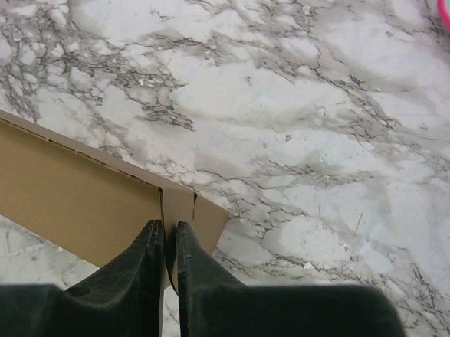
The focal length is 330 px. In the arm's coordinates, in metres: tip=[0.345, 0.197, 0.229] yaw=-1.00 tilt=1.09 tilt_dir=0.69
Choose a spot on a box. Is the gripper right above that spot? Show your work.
Box: pixel (80, 197)
Spot straight below the gripper: (224, 242)
Error right in the image ~ -0.062 m
Error up in the image ~ 0.021 m
Image right, in the arm's axes = (cos(yaw), sin(yaw)) = (cos(-1.00), sin(-1.00)) = (0.540, -0.841)
Image up, in the arm's axes = (-sin(yaw), cos(yaw)) = (0.841, 0.540)
Move = error right * image right + error up * image up = -0.062 * (0.540, -0.841) + 0.021 * (0.841, 0.540) = (-0.016, 0.063) m
Goal = tip + move = (0.345, 0.197) + (-0.016, 0.063) = (0.329, 0.260) m
Distance to move = sqrt((-0.016)**2 + 0.063**2) = 0.065 m
Lined up (within 0.02 m)? 0.065 >= 0.02, so no
